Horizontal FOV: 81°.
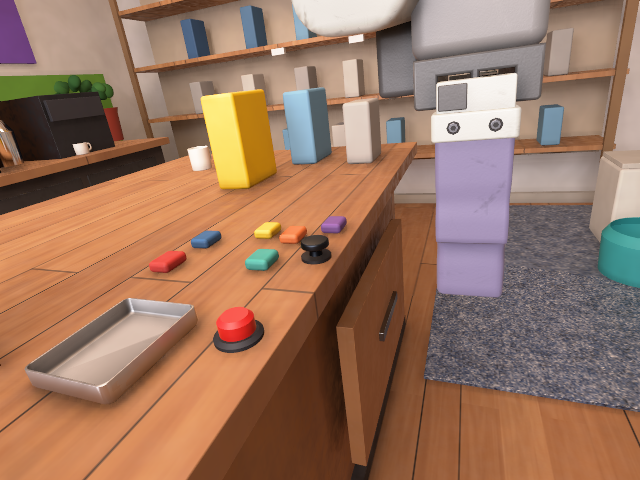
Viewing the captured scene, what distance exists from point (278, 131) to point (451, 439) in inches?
132.95

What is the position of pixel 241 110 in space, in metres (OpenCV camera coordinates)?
(-0.246, -0.405, 1.182)

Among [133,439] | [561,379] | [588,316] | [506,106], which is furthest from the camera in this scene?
[588,316]

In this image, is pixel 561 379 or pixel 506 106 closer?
pixel 506 106

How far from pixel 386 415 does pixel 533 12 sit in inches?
61.38

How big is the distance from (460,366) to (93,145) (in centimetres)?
260.1

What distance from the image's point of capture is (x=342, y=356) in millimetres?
873

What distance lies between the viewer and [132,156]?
2715mm

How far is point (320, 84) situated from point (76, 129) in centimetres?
216.0

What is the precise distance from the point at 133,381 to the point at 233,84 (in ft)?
13.244

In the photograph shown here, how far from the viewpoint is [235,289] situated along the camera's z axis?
2.020 feet

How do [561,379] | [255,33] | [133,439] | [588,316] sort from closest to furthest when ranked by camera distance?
[133,439] < [561,379] < [588,316] < [255,33]

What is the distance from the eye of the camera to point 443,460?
128.3 cm

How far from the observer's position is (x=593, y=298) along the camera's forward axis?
199.5cm

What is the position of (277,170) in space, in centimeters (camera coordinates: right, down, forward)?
(-16.7, -27.3, 148.5)

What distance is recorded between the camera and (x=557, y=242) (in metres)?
2.639

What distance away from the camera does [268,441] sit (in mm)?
667

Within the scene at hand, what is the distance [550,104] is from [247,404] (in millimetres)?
3591

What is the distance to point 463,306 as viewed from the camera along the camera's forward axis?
206.3cm

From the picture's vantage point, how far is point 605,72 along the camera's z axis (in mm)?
2575

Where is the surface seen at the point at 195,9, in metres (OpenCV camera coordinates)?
(-1.241, -2.297, 3.761)

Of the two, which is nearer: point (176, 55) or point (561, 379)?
point (561, 379)

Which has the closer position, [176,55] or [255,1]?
[255,1]
